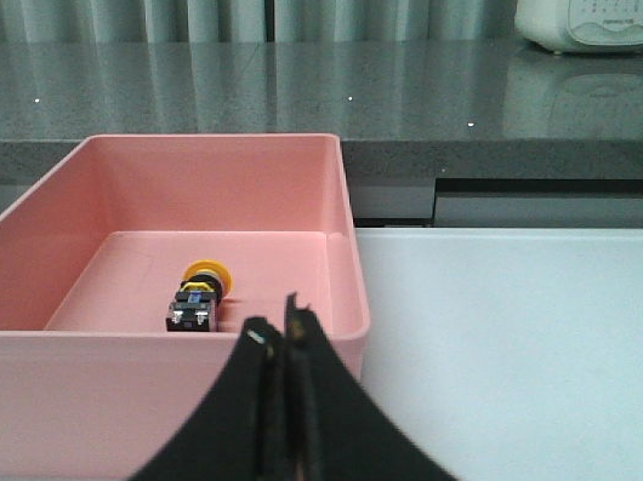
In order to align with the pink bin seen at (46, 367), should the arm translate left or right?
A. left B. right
A.
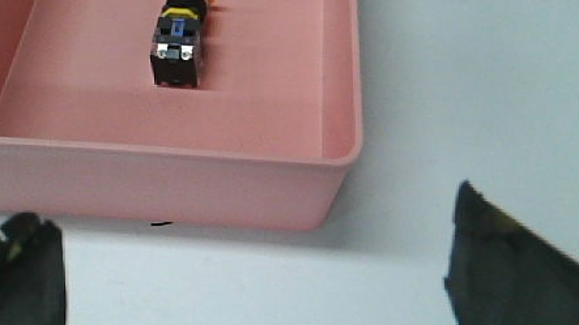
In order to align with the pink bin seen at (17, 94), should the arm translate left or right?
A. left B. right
A.
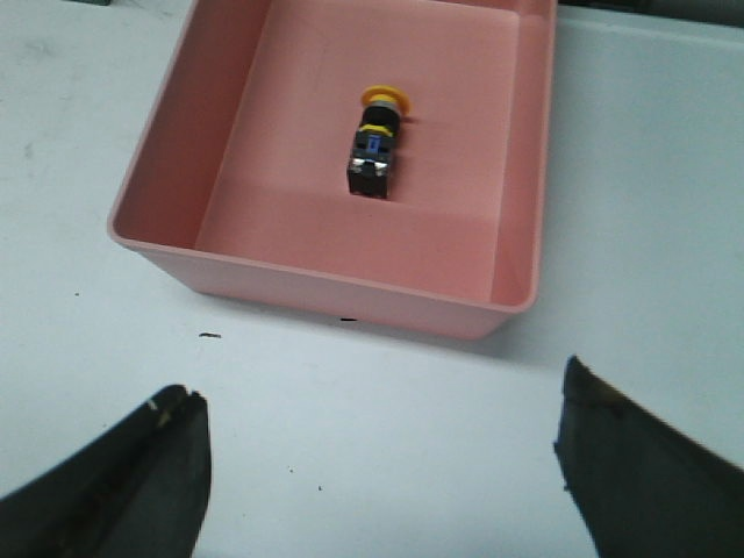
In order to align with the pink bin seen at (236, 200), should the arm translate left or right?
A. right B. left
B.
